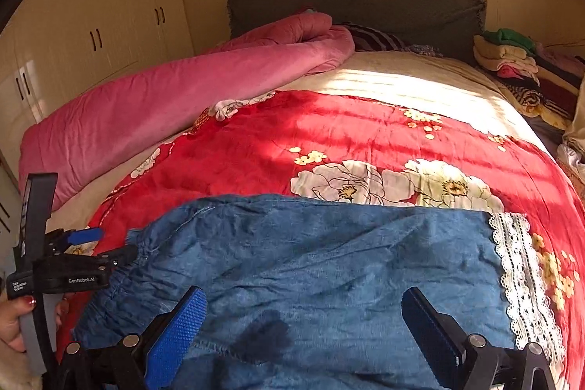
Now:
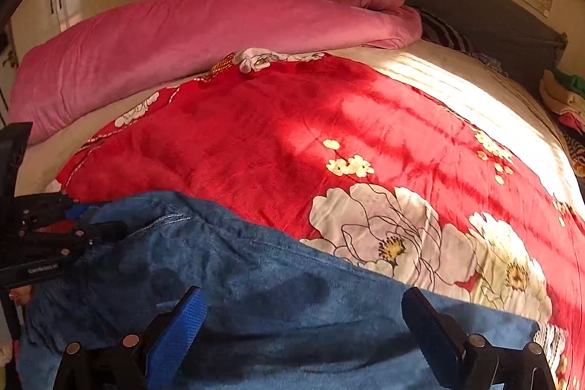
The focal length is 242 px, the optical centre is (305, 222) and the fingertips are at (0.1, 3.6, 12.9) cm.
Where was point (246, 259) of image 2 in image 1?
[258, 212]
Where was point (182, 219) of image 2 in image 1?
[210, 208]
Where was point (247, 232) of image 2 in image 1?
[255, 200]
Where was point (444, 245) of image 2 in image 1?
[385, 182]
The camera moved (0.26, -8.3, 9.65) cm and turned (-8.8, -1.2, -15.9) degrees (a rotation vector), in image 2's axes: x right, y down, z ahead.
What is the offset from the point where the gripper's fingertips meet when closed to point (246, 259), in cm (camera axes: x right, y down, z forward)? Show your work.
Match in image 1: (258, 212)
Lens distortion: small
Without the rotation = (258, 212) rotated by (8.8, 1.2, 15.9) degrees = (272, 163)
Parallax in y = 163 - 259 = -96 px
Pixels from centre = 163 - 222 = -59 px
Depth = (focal length * move down - pixels from centre * move ahead) / parallax = (242 * (-8.3) - (-59) * 9.65) / (-96) = (-2008.6 - (-569.35)) / (-96) = -1439.25 / (-96) = 15.0 cm
Right of the camera ≈ -3.8 cm
Down from the camera ≈ 2.4 cm
From the fingertips = (right, down, depth) - fingertips = (-3.8, 2.4, 15.0) - (0.1, 3.6, 12.9) = (-3.9, -1.2, 2.1) cm
Between the fingers? no
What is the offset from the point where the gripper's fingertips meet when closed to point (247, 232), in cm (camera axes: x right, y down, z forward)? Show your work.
Match in image 1: (255, 200)
Lens distortion: small
Without the rotation = (255, 200) rotated by (8.8, 1.2, 15.9) degrees = (272, 150)
Parallax in y = 150 - 232 = -82 px
Pixels from centre = 150 - 222 = -72 px
Depth = (focal length * move down - pixels from centre * move ahead) / parallax = (242 * (-8.3) - (-72) * 9.65) / (-82) = (-2008.6 - (-694.8)) / (-82) = -1313.8 / (-82) = 16.0 cm
Right of the camera = (x - centre x) * depth / focal length = (247 - 305) * 16.0 / 242 = -3.8 cm
Down from the camera = (y - centre y) * depth / focal length = (232 - 222) * 16.0 / 242 = 0.7 cm
From the fingertips = (right, down, depth) - fingertips = (-3.8, 0.7, 16.0) - (0.1, 3.6, 12.9) = (-3.9, -2.9, 3.1) cm
Between the fingers? no
